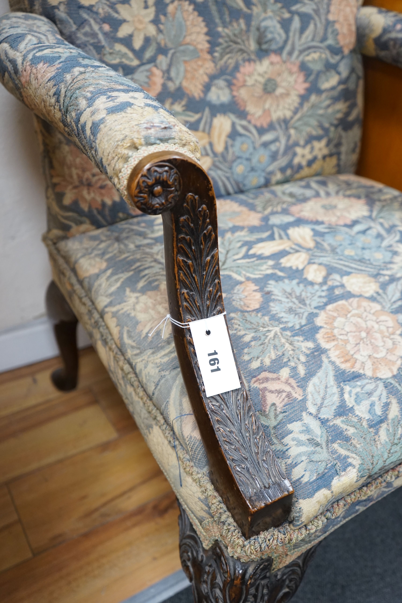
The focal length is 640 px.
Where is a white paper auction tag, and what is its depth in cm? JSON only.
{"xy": [214, 355], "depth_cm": 58.9}
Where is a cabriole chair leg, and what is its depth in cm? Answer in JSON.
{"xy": [64, 338], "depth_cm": 110.6}
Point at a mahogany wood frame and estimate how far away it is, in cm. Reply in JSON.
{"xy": [197, 302], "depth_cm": 57.6}
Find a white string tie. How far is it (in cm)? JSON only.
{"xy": [174, 322], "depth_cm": 58.7}
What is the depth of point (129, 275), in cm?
77.6
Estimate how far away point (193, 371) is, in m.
0.587
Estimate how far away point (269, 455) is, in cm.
58.1
